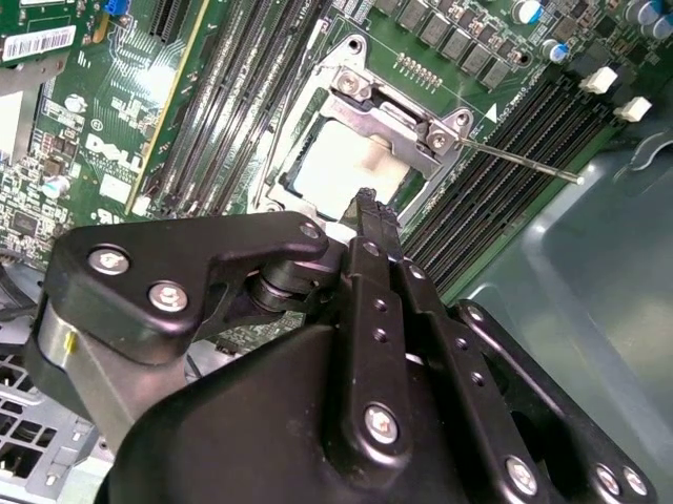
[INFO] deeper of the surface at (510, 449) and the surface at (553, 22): The surface at (553, 22)
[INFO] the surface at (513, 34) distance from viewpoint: 164 millimeters
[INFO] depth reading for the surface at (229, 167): 195 millimeters
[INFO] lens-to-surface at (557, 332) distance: 169 millimeters
